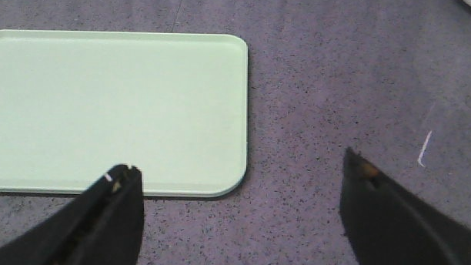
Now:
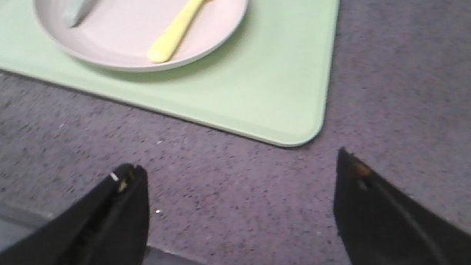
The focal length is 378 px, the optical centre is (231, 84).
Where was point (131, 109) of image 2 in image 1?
[53, 198]
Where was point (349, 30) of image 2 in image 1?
[262, 82]
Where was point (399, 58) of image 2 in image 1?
[309, 96]
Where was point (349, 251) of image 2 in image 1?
on the gripper
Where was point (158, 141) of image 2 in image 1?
hidden
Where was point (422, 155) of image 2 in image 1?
hidden
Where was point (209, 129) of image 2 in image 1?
hidden
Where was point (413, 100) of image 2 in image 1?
[328, 129]
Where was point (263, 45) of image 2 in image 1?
[184, 109]
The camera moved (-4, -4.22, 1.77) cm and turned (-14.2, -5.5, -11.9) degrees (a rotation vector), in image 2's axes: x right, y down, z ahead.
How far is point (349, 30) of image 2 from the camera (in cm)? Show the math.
Match in image 1: (262, 82)
Lens distortion: small
Corrected for the turn = (262, 82) rotated by (14.2, 5.5, 11.9) degrees = (310, -3)
Disparity in x = 310 - 349 = -39 px
Pixels from centre = 310 - 231 = 79 px
Depth = (focal length * move right - pixels from centre * move ahead) / disparity = (378 * (-4) - 79 * 1.77) / (-39) = (-1512 - 139.83) / (-39) = -1651.83 / (-39) = 42.4 cm
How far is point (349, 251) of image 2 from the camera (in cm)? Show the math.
Match in image 1: it moves with the camera, so can't triangulate
Depth: about 10.4 cm
